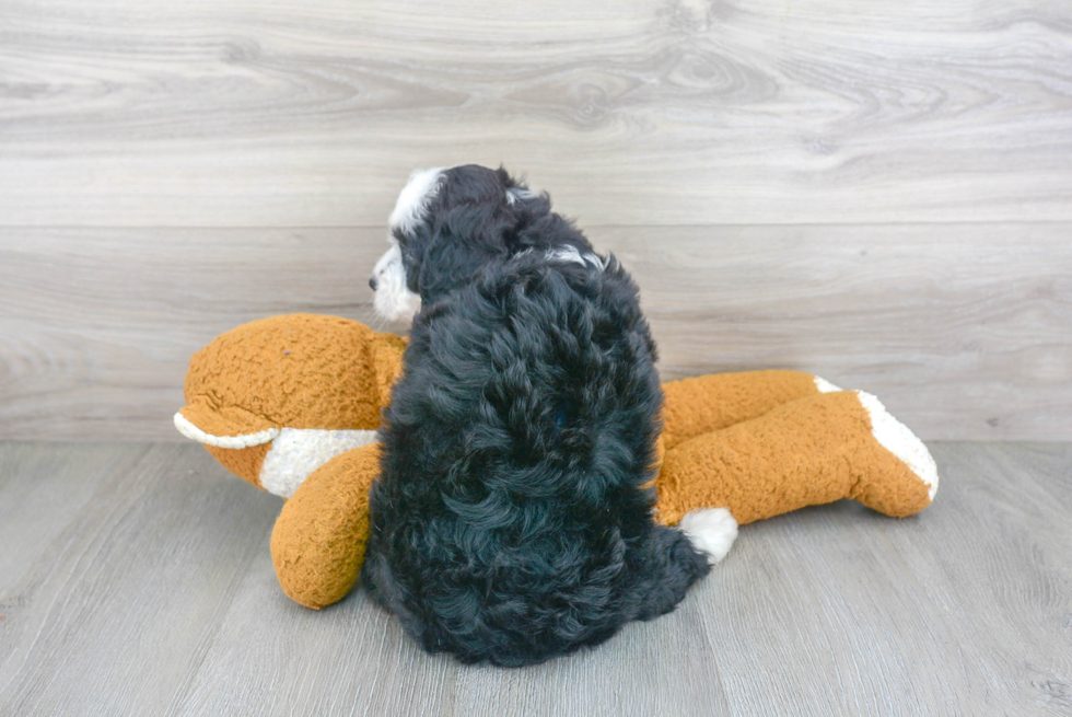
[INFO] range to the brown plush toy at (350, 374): 62.0 cm
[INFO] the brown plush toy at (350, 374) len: 49.2 cm
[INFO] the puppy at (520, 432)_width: 14.8 cm
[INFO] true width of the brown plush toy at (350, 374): 17.2 cm
